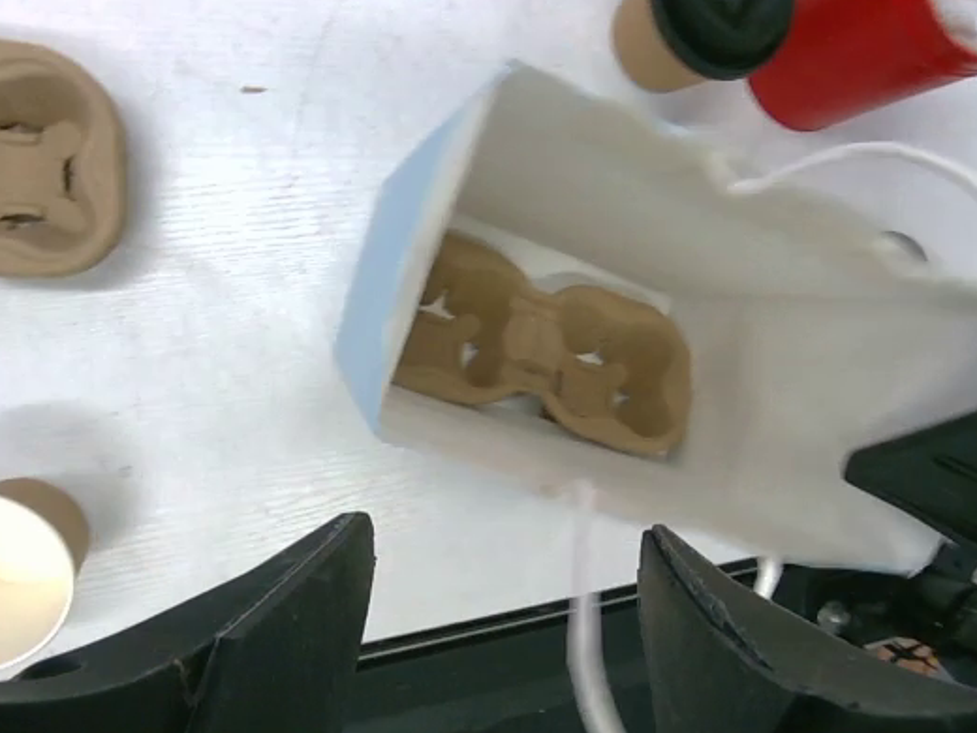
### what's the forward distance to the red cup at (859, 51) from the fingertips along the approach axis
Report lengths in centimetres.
Approximately 36.5 centimetres.

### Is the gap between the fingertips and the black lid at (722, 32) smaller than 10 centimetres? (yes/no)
No

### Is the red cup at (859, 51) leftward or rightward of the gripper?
Hmm, right.

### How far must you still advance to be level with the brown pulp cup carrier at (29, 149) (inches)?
Around 10.7 inches to go.

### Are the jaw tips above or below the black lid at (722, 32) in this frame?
The jaw tips appear below the black lid at (722, 32) in the frame.

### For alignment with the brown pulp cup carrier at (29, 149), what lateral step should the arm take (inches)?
Approximately 10.0 inches left.

